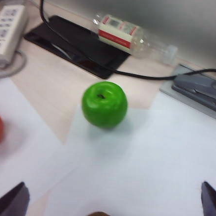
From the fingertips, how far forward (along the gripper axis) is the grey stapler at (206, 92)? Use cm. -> 30.5 centimeters from the fingertips.
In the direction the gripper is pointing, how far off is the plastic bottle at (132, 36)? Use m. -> It's 0.416 meters.
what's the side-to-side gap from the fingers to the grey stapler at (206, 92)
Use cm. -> That's 13.6 centimeters right.
